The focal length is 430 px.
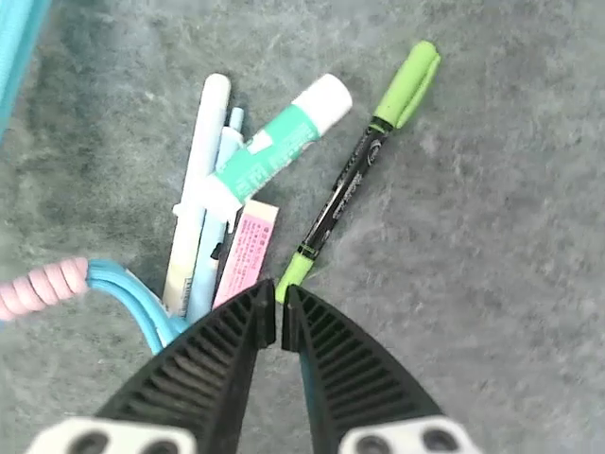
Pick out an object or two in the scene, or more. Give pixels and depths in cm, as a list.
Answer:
- green marker (364, 170): 20.9 cm

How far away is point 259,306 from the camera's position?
120mm

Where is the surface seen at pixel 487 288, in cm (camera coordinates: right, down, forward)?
(9.1, 3.2, 22.2)

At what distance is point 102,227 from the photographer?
0.698 ft

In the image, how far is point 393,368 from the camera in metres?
0.096

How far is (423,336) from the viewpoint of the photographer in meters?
0.222

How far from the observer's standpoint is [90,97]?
0.208 m

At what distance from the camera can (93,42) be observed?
0.207 meters

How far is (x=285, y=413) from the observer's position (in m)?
0.224

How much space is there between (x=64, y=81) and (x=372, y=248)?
172 mm

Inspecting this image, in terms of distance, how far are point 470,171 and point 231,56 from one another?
0.132 meters

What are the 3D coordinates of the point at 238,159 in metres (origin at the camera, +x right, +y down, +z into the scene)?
(-0.033, -0.030, 0.191)

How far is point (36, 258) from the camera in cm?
21.3

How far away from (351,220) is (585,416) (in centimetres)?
16.7

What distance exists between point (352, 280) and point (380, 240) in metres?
0.025
